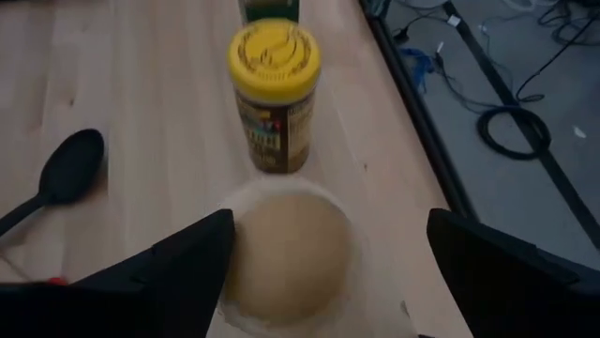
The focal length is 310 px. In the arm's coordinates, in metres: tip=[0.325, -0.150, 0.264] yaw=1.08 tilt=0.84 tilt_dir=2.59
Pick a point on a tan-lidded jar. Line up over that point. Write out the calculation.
Tan-lidded jar: at (288, 251)
Where the gripper would land: (330, 226)
Gap right in the picture ≈ -0.015 m
Gap up in the picture ≈ -0.009 m
Picture right, in the arm's axes = (cos(yaw), sin(yaw)) = (cos(1.08), sin(1.08)) = (0.471, 0.882)
Picture up, in the arm's axes = (-sin(yaw), cos(yaw)) = (-0.882, 0.471)
Move = gap right * picture right + gap up * picture up = -0.015 * (0.471, 0.882) + (-0.009) * (-0.882, 0.471) = (0.001, -0.017) m
Goal = tip + move = (0.325, -0.150) + (0.001, -0.017) = (0.326, -0.167) m
Length of the move = sqrt(0.001^2 + (-0.017)^2) = 0.017 m
Lined up before moving (within 0.02 m)? 0.017 < 0.02, so yes
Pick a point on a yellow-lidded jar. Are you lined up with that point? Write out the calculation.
Yellow-lidded jar: at (273, 94)
Where the gripper would land: (330, 226)
Gap right in the picture ≈ -0.025 m
Gap up in the picture ≈ 0.070 m
Picture right, in the arm's axes = (cos(yaw), sin(yaw)) = (cos(1.08), sin(1.08)) = (0.471, 0.882)
Picture up, in the arm's axes = (-sin(yaw), cos(yaw)) = (-0.882, 0.471)
Move = gap right * picture right + gap up * picture up = -0.025 * (0.471, 0.882) + 0.070 * (-0.882, 0.471) = (-0.074, 0.011) m
Goal = tip + move = (0.325, -0.150) + (-0.074, 0.011) = (0.251, -0.139) m
Length of the move = sqrt((-0.074)^2 + 0.011^2) = 0.075 m
Lined up (within 0.02 m)? 0.075 >= 0.02, so no
